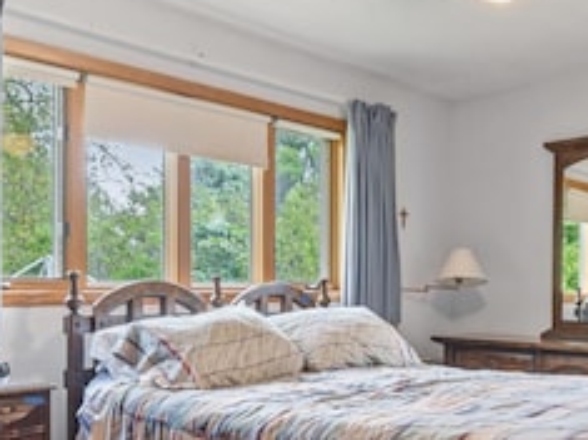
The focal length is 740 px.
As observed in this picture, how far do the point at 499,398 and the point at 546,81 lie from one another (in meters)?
3.17

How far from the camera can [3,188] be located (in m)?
3.30

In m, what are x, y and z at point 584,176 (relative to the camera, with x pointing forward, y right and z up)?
(4.76, 1.90, 0.28)

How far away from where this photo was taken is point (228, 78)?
4.14 m

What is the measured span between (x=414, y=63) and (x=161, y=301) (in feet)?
7.47

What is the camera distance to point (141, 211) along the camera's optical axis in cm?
375

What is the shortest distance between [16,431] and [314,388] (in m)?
1.06

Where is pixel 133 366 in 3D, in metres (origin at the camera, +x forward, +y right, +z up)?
(2.97, -0.64, -0.60)

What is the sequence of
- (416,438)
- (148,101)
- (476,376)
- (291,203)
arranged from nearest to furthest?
1. (416,438)
2. (476,376)
3. (148,101)
4. (291,203)

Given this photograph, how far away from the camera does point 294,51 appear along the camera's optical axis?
4453mm

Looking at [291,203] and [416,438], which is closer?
[416,438]

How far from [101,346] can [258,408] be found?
1.01m

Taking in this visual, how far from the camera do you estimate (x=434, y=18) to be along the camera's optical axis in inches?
156

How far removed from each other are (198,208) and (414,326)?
1967mm

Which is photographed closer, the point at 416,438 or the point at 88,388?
the point at 416,438

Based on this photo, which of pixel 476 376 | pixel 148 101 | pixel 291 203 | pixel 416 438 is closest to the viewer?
pixel 416 438

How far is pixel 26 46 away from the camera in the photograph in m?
3.34

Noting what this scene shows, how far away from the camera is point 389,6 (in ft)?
12.4

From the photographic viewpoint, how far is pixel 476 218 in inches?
210

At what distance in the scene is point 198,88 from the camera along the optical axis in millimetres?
3977

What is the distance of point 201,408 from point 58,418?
1.06 metres

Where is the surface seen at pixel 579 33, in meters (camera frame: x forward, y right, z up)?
(4.16, 1.61, 1.04)

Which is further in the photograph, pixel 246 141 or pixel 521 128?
pixel 521 128
